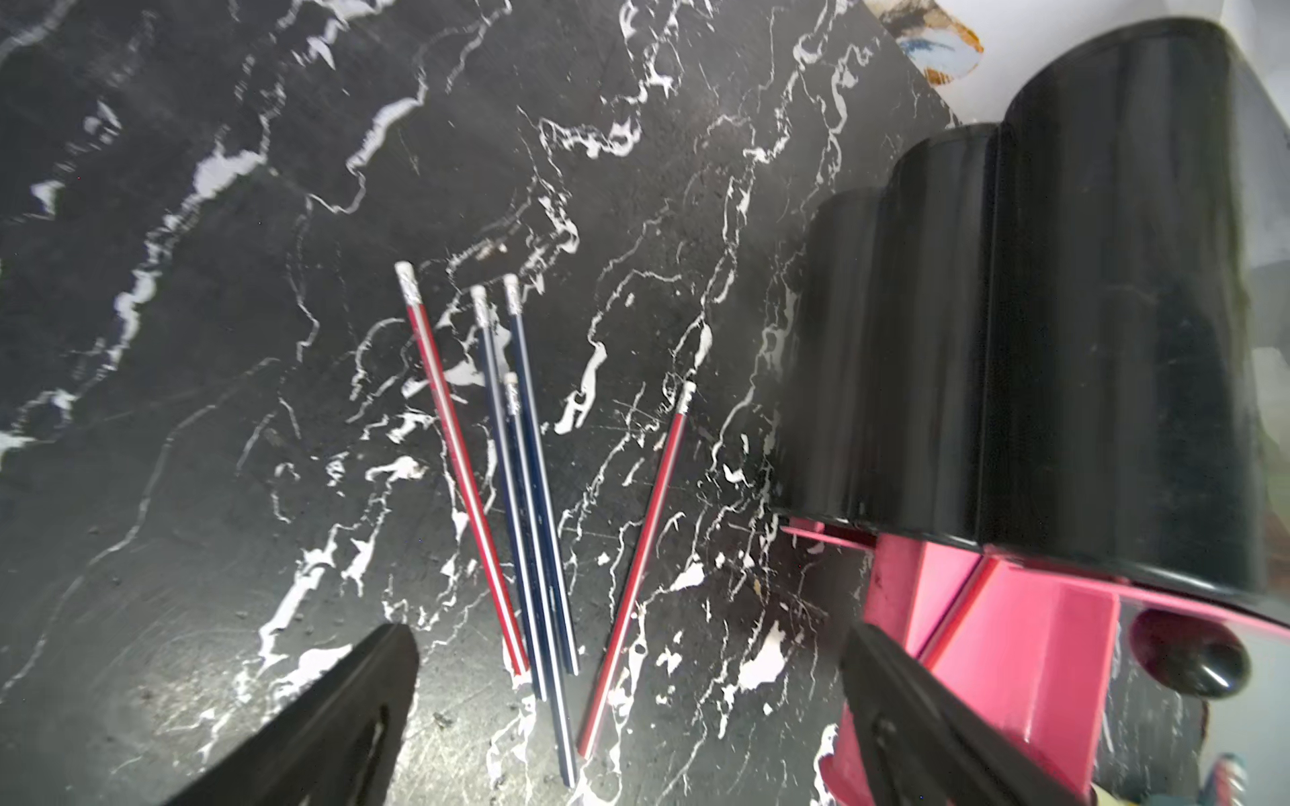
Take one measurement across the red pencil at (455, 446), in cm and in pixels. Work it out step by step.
Physical size ≈ 18.7 cm
Opposite edges: (401, 261), (522, 672)
Apparent size = √((522 - 401)² + (672 - 261)²) = 428 px
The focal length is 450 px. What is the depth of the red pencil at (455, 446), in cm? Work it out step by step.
Distance = focal length × physical size / apparent size = 450 × 18.7 / 428 = 19.7 cm
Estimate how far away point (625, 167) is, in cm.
26.7
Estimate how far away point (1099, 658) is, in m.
0.243
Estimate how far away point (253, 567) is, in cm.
17.8
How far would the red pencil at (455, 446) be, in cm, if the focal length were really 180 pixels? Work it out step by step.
Distance = focal length × physical size / apparent size = 180 × 18.7 / 428 = 7.9 cm
